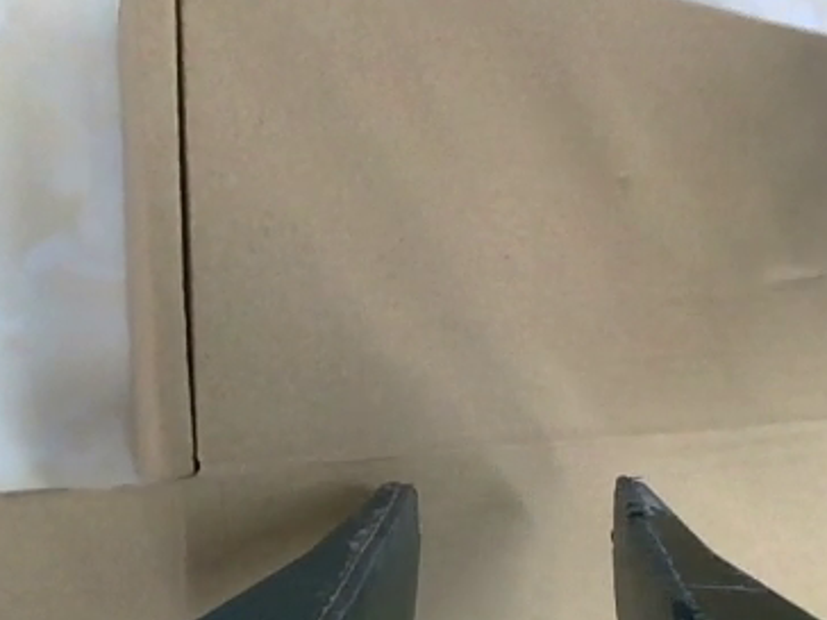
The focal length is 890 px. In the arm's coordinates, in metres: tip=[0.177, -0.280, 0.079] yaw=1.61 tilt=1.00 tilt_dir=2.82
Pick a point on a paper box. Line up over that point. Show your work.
Paper box: at (498, 235)
Going straight down, the gripper lands at: (468, 496)
Gap right in the image ≈ 0.006 m
Gap up in the image ≈ 0.050 m
Image right, in the arm's axes = (cos(yaw), sin(yaw)) = (cos(1.61), sin(1.61)) = (-0.039, 0.999)
Image up, in the arm's axes = (-sin(yaw), cos(yaw)) = (-0.999, -0.039)
Move = gap right · image right + gap up · image up = 0.006 · (-0.039, 0.999) + 0.050 · (-0.999, -0.039) = (-0.050, 0.004) m
Target = tip + move = (0.177, -0.280) + (-0.050, 0.004) = (0.127, -0.276) m
Length of the move = √((-0.050)² + 0.004²) = 0.050 m
Lined up to begin with (within 0.02 m)? 0.050 ≥ 0.02, so no
